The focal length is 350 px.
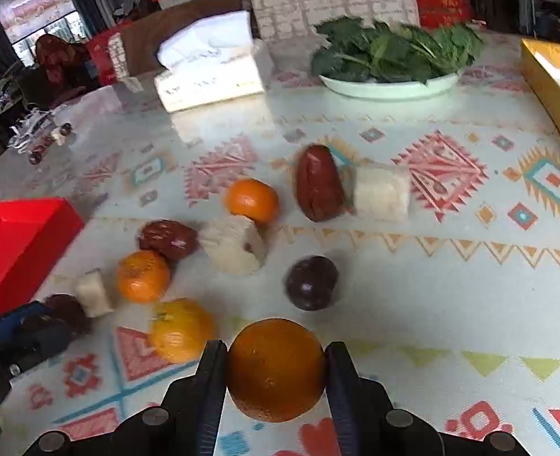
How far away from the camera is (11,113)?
2982 millimetres

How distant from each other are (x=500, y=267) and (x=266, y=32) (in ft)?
2.828

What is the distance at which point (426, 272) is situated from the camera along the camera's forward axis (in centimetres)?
17.7

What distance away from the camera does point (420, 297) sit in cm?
16.7

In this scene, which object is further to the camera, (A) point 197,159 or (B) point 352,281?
(A) point 197,159

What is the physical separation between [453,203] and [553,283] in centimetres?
8.4

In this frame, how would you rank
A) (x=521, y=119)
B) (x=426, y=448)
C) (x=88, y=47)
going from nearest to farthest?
(x=426, y=448) < (x=521, y=119) < (x=88, y=47)

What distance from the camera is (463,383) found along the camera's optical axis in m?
0.129

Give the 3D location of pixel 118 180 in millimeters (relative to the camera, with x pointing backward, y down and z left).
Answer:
(-352, -54, 175)

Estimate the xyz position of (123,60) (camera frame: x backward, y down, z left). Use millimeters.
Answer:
(-954, -545, 492)

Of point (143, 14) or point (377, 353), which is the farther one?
point (143, 14)

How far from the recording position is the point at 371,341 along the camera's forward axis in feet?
0.517

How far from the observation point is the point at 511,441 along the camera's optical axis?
5.8 centimetres

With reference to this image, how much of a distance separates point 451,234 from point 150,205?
240mm

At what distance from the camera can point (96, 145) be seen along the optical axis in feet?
1.536

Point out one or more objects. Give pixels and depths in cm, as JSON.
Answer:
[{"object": "orange", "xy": [276, 371], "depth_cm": 10.0}, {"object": "worktop", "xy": [478, 322], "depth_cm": 14.8}]

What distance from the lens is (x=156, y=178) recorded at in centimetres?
32.8

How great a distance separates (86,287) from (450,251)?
0.220m
